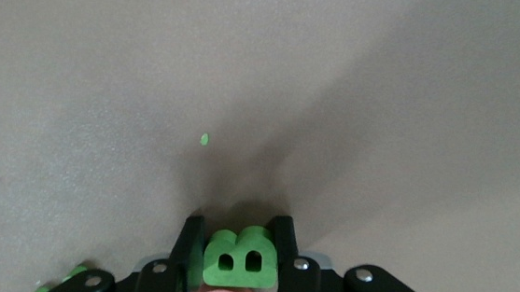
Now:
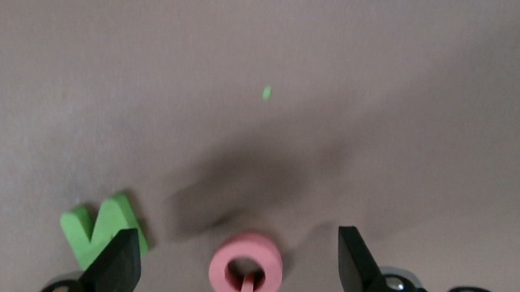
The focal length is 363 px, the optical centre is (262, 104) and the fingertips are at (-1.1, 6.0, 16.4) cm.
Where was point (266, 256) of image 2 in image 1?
out of view
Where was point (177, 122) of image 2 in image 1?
[121, 186]
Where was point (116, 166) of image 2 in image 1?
[70, 239]
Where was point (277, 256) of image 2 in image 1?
out of view
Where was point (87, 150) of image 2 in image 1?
[37, 230]
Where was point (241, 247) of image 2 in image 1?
out of view
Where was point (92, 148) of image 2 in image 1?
[43, 227]
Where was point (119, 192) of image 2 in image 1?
[78, 265]
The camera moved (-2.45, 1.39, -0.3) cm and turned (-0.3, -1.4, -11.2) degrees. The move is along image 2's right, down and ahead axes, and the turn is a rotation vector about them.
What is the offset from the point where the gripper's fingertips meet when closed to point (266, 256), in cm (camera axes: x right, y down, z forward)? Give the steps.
Same point in image 1: out of view, so can't triangulate
Estimated depth ≈ 15.7 cm
Right of the camera = (x - centre x) * depth / focal length = (266 - 262) * 15.7 / 363 = 0.2 cm
Down from the camera = (y - centre y) * depth / focal length = (256 - 104) * 15.7 / 363 = 6.6 cm
Offset = (right, down, depth) - fingertips = (0.2, 6.6, 15.7) - (-1.1, 6.0, 16.4) = (1.3, 0.6, -0.7) cm
Would the fingertips close on that exact spot? yes
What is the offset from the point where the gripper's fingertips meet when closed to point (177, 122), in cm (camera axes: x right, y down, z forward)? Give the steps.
Same point in image 1: (121, 186)
Lens distortion: small
Corrected for the turn = (121, 186) rotated by (0.3, 1.4, 11.2) degrees = (118, 155)
Shift in x = 118 - 177 = -59 px
Pixels from centre = 118 - 262 = -144 px
Depth = (focal length * move right - pixels from centre * move ahead) / shift = (363 * (-2.45) - (-144) * (-0.3)) / (-59) = (-889.35 - 43.2) / (-59) = -932.55 / (-59) = 15.8 cm
Right of the camera = (x - centre x) * depth / focal length = (177 - 262) * 15.8 / 363 = -3.7 cm
Down from the camera = (y - centre y) * depth / focal length = (122 - 104) * 15.8 / 363 = 0.8 cm
Offset = (right, down, depth) - fingertips = (-3.7, 0.8, 15.8) - (-1.1, 6.0, 16.4) = (-2.6, -5.2, -0.6) cm
Would the fingertips close on that exact spot? no
